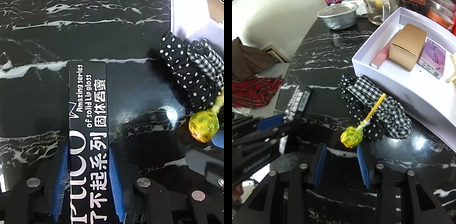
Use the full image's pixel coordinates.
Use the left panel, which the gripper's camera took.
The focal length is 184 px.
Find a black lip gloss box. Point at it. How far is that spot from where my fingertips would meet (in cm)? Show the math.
Where the fingertips would meet: pixel (86, 147), depth: about 13.1 cm
Black lip gloss box: pixel (88, 136), depth: about 11.5 cm
Ahead = object depth - fingertip depth = 11.5 - 13.1 = -1.6 cm
Right of the fingertips: about 0.1 cm
Down from the fingertips: about -1.1 cm
Total distance = sqrt(ahead^2 + right^2 + down^2) = sqrt((-1.6)^2 + 0.1^2 + (-1.1)^2) = 1.9 cm
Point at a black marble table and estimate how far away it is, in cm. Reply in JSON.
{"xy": [72, 2], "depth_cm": 15.7}
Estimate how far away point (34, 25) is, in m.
0.15
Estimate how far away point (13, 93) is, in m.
0.13
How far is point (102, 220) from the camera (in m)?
0.10
